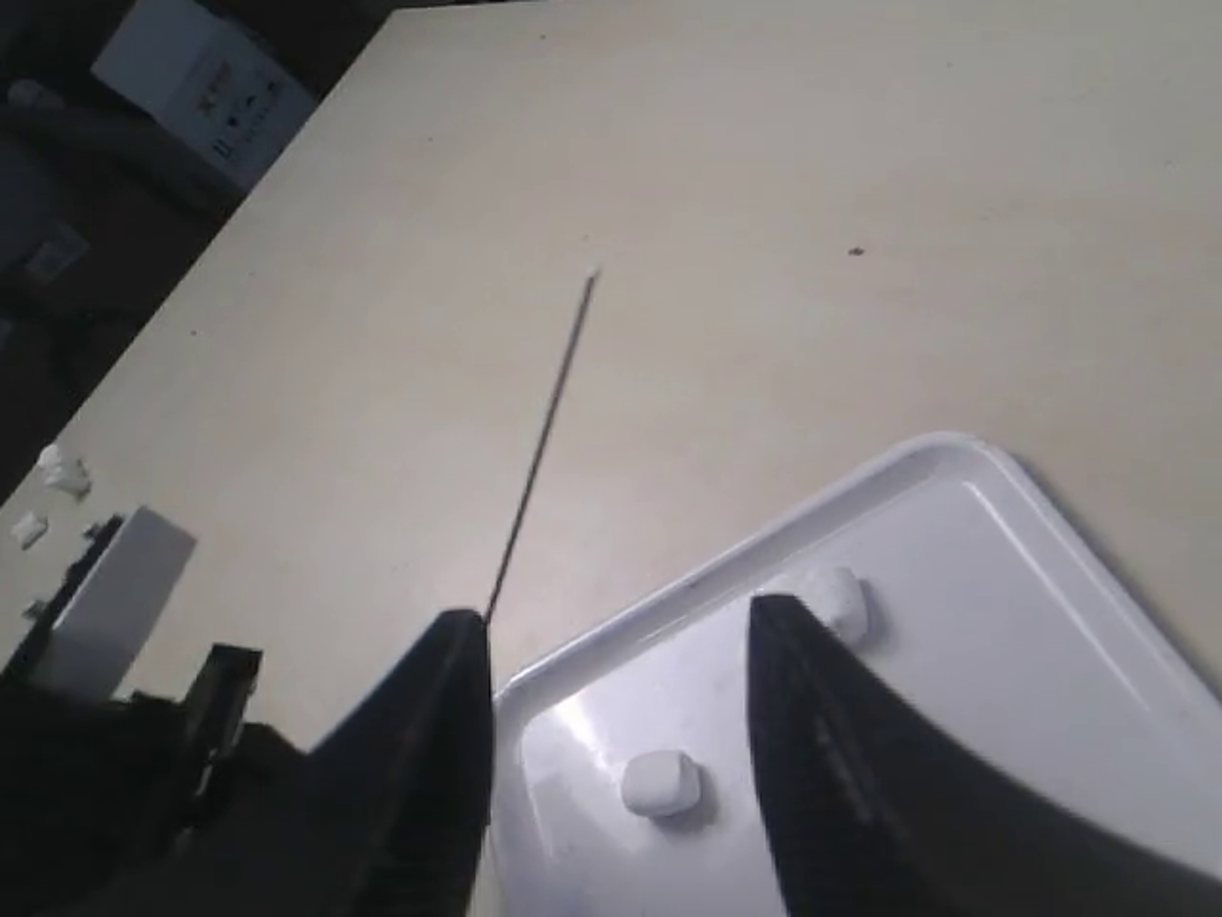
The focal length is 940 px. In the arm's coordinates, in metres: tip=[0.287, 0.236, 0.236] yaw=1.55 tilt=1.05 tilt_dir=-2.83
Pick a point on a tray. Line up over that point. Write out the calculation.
Tray: pixel (1068, 648)
Where the gripper would land: below the image
Offset right in the image ≈ 0.044 m
Offset up in the image ≈ 0.085 m
Image right, in the arm's axes = (cos(yaw), sin(yaw)) = (cos(1.55), sin(1.55)) = (0.021, 1.000)
Image up, in the arm's axes = (-sin(yaw), cos(yaw)) = (-1.000, 0.021)
Move = offset right · image right + offset up · image up = 0.044 · (0.021, 1.000) + 0.085 · (-1.000, 0.021) = (-0.084, 0.046) m
Target = tip + move = (0.287, 0.236) + (-0.084, 0.046) = (0.203, 0.282) m
Distance to move = √((-0.084)² + 0.046²) = 0.096 m
Lined up before moving (within 0.02 m)? 0.096 ≥ 0.02, so no
